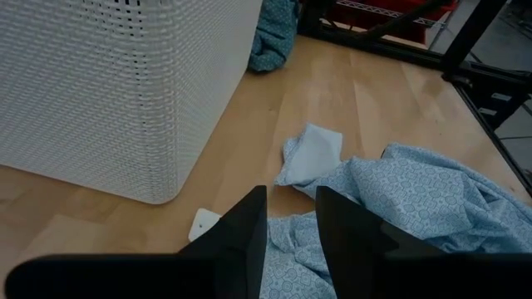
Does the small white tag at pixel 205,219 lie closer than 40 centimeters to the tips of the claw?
yes
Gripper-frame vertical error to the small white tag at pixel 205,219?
8.8 centimeters down
